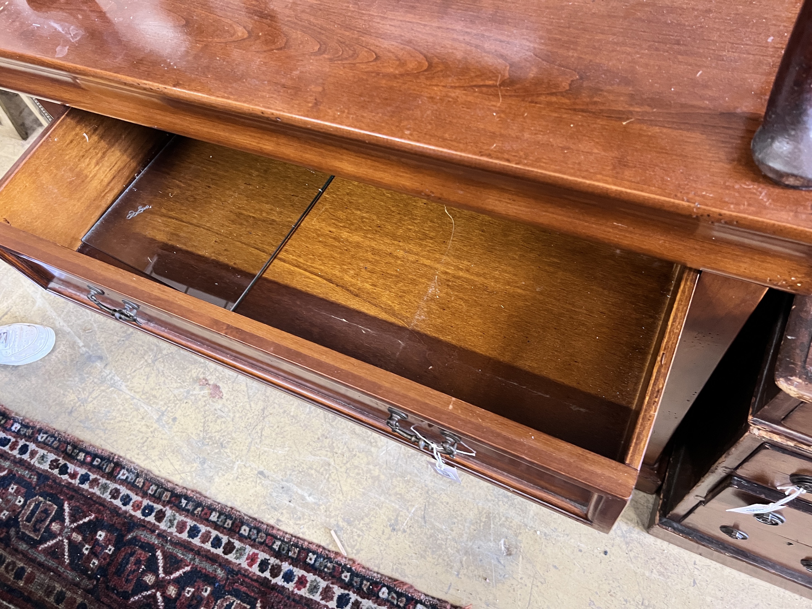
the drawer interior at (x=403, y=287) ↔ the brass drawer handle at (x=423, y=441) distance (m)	0.257
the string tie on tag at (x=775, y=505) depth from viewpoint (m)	0.979
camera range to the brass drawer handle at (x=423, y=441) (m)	1.037
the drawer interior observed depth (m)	1.162
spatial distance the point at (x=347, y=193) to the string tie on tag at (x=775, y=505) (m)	0.825
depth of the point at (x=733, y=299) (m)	0.861
